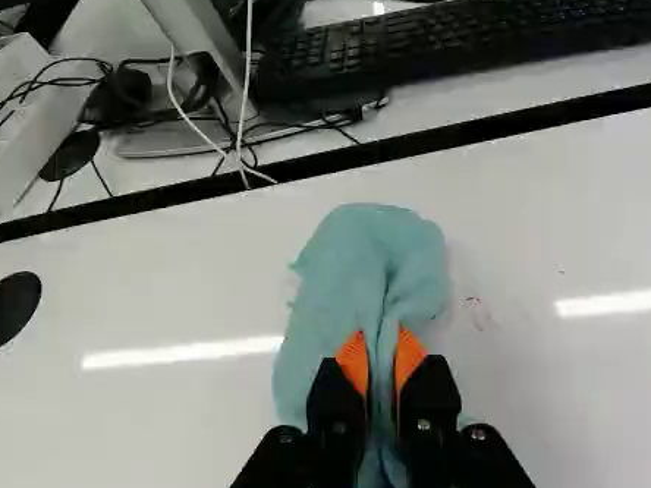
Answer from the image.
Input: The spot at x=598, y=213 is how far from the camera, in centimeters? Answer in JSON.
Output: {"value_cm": 26.0}
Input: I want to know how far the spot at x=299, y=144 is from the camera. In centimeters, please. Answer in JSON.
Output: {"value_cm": 40.6}
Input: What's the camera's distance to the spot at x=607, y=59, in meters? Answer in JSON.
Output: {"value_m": 0.341}
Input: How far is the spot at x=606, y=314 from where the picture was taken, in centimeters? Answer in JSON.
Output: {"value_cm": 21.7}
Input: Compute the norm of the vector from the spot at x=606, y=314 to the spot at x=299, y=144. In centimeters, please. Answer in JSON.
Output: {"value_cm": 33.2}
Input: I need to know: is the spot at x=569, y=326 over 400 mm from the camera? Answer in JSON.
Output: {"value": false}
